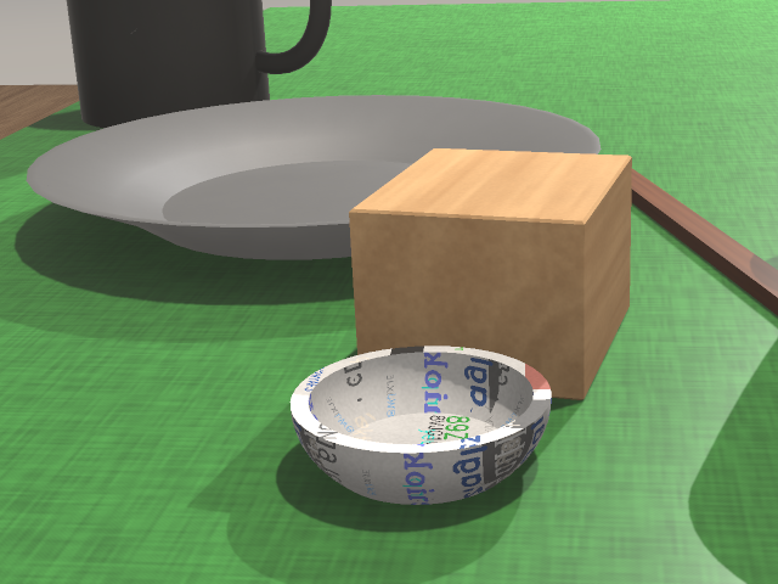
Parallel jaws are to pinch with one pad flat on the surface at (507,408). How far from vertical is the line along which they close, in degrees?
60°
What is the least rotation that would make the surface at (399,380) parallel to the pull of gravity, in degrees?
20°
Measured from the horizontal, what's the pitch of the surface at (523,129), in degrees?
25°
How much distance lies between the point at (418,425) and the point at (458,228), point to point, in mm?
43 mm
